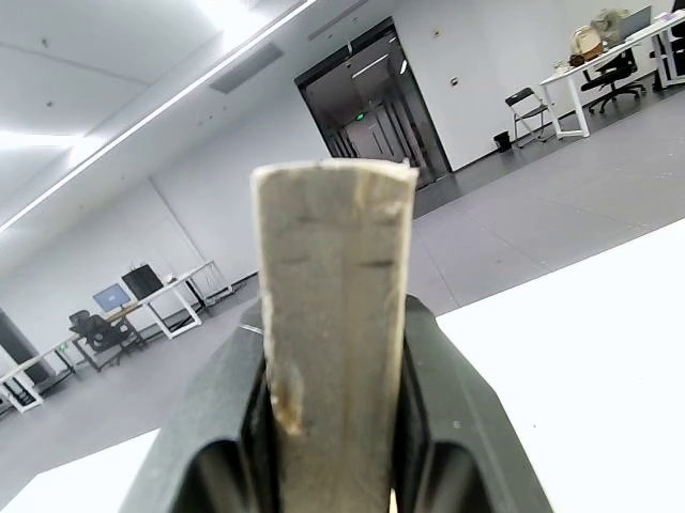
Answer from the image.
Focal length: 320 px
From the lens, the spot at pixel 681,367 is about 228 millimetres away.
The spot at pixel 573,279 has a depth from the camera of 375 millimetres.
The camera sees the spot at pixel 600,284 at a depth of 345 millimetres.
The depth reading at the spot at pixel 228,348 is 67 millimetres.
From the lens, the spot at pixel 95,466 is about 551 millimetres away.
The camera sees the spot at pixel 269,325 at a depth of 61 millimetres.
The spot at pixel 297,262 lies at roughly 58 millimetres from the camera.
